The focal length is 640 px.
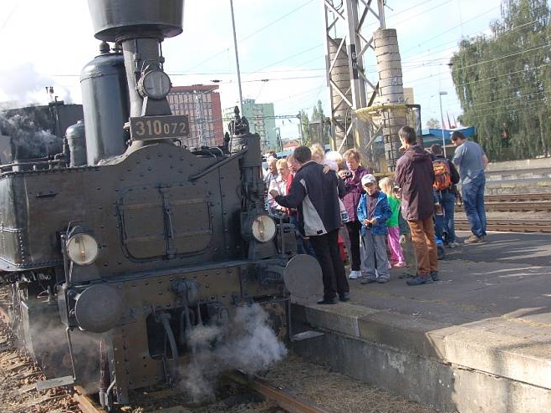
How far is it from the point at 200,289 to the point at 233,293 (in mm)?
310

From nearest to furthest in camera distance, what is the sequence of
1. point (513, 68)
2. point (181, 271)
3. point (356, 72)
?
point (181, 271), point (356, 72), point (513, 68)

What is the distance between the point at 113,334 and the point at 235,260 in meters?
1.30

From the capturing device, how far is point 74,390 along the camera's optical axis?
5.58 meters

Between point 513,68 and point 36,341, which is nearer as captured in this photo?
point 36,341

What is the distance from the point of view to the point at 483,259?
27.3 ft

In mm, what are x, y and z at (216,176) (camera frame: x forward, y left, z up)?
(5573, 514, 260)

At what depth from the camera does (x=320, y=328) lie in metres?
6.02

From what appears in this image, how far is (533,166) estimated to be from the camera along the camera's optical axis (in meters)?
36.7

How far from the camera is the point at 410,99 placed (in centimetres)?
4986

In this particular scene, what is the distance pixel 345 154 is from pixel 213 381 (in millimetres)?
3577

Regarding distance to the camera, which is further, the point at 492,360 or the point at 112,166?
the point at 112,166

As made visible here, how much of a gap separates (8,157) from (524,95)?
4098cm

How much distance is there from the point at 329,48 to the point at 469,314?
838cm

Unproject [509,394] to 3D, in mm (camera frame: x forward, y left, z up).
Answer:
(4052, -1471, -1179)

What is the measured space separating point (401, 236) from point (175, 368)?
379 cm

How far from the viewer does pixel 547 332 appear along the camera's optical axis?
448 centimetres

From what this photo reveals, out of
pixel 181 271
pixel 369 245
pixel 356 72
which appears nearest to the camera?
pixel 181 271

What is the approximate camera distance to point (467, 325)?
4.83 metres

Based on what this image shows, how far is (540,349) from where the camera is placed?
3983 millimetres

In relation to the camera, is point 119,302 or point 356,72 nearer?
point 119,302

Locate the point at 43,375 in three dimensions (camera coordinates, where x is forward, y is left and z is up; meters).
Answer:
(6.12, 2.24, -1.63)

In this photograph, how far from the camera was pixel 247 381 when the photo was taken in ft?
17.6
